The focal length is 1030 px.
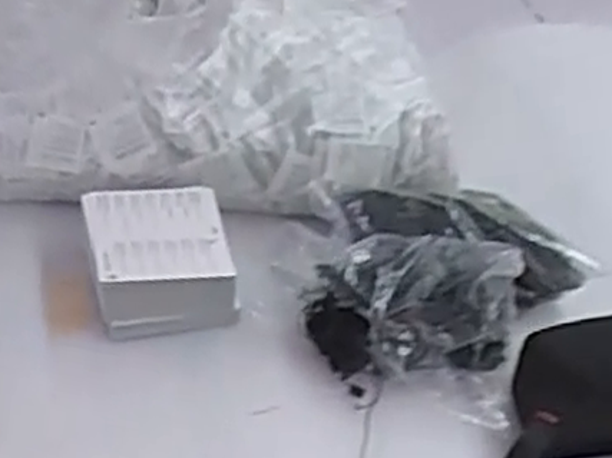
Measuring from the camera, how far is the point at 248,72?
791 millimetres

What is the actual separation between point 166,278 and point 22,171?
14.8 cm

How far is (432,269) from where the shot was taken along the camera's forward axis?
2.166 feet

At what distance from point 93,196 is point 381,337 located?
8.88 inches

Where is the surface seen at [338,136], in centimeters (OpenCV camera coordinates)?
(2.4, -6.8, 77.3)

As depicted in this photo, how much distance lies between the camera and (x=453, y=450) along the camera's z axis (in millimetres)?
638

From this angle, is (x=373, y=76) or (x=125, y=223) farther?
(x=373, y=76)

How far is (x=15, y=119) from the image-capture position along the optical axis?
73.0 cm

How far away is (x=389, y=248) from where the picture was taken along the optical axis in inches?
26.64

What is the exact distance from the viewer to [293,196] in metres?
0.77

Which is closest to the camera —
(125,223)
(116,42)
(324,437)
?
(324,437)

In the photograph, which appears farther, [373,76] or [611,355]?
[373,76]

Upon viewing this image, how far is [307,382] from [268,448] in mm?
67

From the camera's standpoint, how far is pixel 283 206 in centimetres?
77.2

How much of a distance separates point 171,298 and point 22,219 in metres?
0.15

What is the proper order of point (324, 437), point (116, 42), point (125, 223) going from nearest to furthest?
1. point (324, 437)
2. point (125, 223)
3. point (116, 42)

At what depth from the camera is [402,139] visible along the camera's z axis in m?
0.80

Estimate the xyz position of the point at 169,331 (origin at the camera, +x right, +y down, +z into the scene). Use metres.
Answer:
(-0.091, 0.069, 0.681)

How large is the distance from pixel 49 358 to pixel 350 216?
0.24 m

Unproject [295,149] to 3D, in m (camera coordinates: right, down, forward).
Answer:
(-0.008, -0.058, 0.764)

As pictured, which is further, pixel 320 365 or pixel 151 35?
pixel 151 35

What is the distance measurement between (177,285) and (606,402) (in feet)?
0.92

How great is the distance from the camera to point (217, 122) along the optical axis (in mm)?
743
